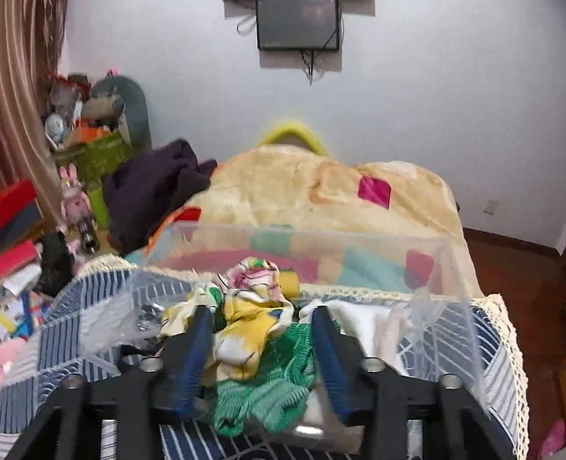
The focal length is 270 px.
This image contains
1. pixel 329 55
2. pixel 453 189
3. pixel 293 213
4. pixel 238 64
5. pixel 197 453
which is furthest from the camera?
pixel 453 189

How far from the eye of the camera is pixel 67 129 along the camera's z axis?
1.225 m

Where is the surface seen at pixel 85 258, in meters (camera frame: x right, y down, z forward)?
(-0.619, 0.081, 0.689)

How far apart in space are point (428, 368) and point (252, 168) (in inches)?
24.81

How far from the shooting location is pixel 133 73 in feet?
4.305

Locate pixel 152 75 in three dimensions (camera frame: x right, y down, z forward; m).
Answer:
(-0.758, -0.956, 1.315)

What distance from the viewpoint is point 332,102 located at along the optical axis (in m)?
1.265

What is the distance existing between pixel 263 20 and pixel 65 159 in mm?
1328

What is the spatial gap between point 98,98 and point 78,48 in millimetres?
584

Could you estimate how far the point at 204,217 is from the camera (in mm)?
592

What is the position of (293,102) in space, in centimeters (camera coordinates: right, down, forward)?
(6.6, -66.7, 130.6)

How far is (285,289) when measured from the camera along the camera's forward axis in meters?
0.219

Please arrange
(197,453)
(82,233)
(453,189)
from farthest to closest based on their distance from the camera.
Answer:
(453,189), (82,233), (197,453)

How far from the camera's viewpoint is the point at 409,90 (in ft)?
3.713

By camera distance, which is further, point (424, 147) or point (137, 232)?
point (424, 147)

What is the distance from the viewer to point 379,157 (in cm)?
137.0

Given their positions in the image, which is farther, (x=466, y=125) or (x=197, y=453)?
(x=466, y=125)

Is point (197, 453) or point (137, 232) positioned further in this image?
point (137, 232)

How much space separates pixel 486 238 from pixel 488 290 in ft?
1.566

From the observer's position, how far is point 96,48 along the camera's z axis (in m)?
1.207

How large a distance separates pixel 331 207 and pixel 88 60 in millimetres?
1975

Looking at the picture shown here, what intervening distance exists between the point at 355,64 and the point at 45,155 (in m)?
1.826

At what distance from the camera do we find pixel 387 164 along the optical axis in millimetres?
713
